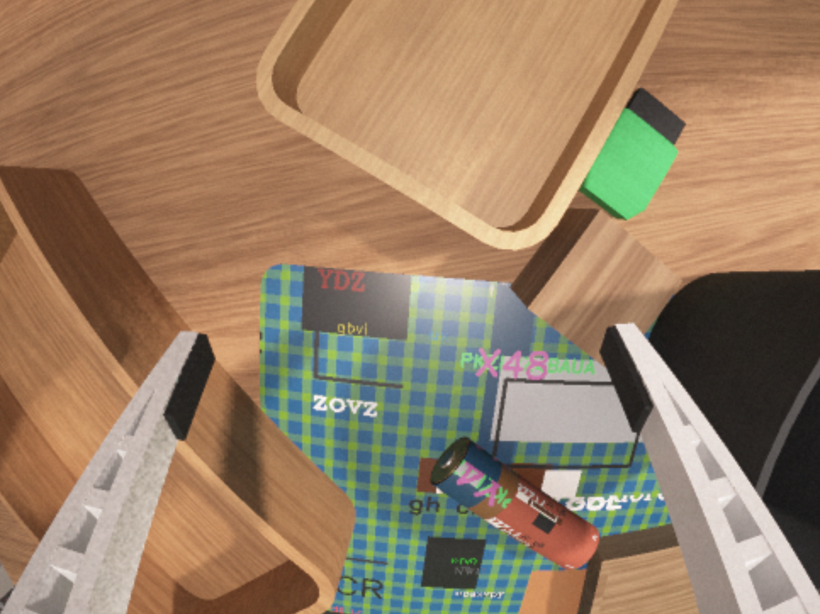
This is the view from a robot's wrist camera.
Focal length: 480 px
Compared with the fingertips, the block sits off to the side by 51 mm right.
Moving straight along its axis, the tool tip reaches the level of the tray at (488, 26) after 102 mm.
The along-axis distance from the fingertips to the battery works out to 13 mm.
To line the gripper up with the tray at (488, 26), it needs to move 28 mm right.
